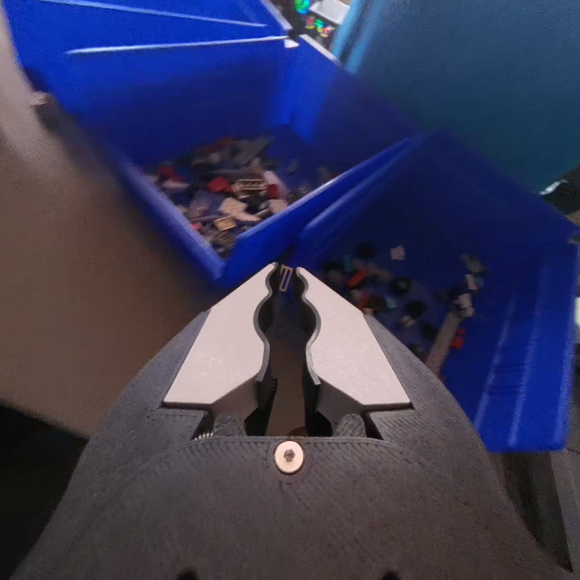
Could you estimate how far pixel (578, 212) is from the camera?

201.9 centimetres

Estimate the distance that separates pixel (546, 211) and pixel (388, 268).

19.1 centimetres

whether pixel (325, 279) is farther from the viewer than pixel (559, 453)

no

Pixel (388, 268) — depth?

31.6 centimetres

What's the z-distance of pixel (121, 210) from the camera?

25.8 centimetres

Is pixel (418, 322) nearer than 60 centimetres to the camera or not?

yes

